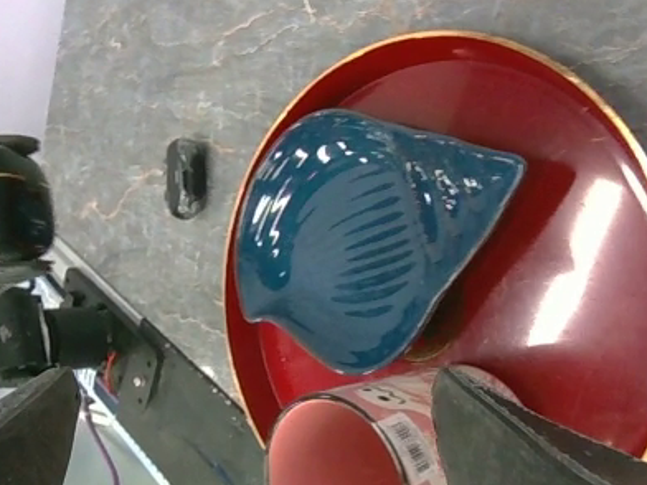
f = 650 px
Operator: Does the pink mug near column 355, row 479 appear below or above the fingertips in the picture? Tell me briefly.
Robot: In the picture, the pink mug near column 355, row 479 is below the fingertips.
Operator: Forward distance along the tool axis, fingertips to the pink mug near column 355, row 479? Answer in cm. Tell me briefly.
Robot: Approximately 3 cm.
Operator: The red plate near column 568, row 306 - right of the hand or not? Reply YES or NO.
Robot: YES
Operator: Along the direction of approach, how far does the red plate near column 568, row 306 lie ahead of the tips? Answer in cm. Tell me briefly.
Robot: Around 12 cm forward.
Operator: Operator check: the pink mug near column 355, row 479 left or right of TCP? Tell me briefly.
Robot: Right, judging by the image.
